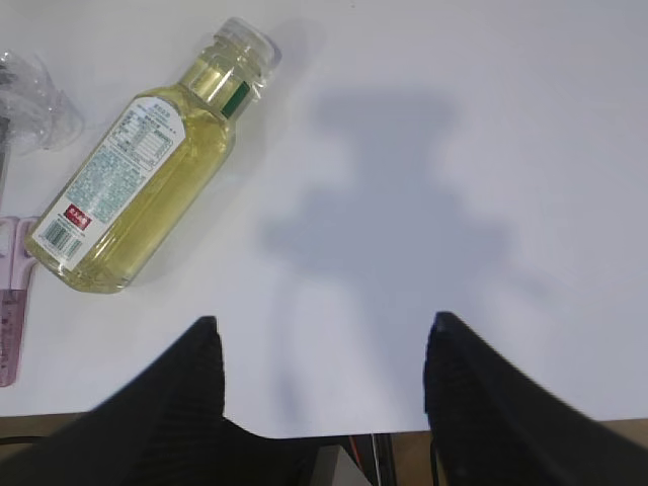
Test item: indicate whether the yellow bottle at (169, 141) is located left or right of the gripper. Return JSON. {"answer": "left"}
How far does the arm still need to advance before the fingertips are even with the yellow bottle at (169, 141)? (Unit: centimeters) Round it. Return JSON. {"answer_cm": 21}
